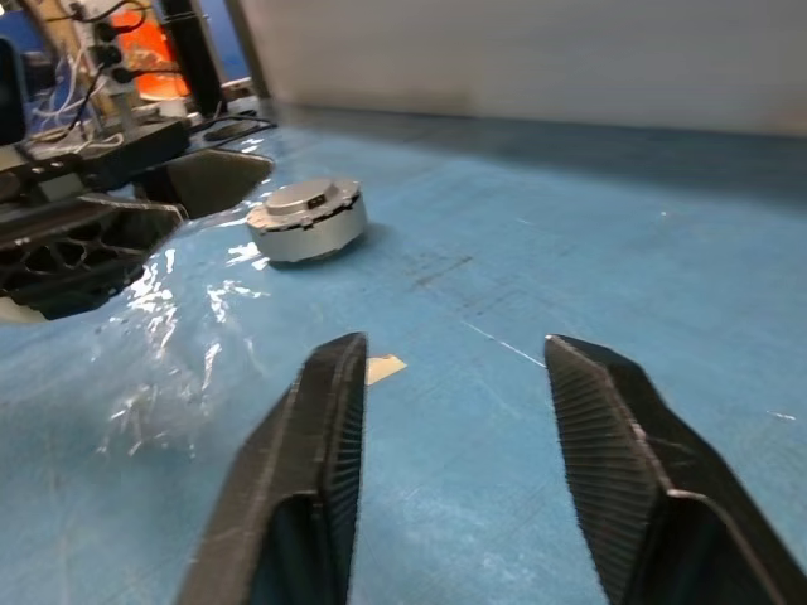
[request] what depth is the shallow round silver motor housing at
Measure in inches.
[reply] Approx. 14.2 in
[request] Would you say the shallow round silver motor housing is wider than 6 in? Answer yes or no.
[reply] No
